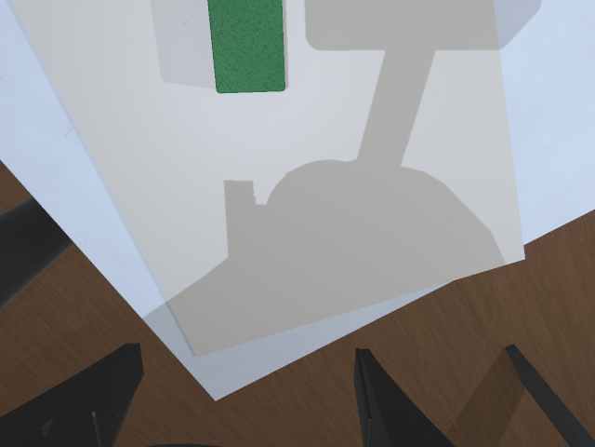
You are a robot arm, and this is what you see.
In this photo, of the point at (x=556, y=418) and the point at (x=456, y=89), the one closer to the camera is the point at (x=456, y=89).
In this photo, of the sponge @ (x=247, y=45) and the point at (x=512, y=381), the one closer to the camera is the sponge @ (x=247, y=45).
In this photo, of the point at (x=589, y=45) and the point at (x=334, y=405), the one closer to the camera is the point at (x=589, y=45).
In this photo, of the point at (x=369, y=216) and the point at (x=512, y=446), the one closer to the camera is the point at (x=369, y=216).
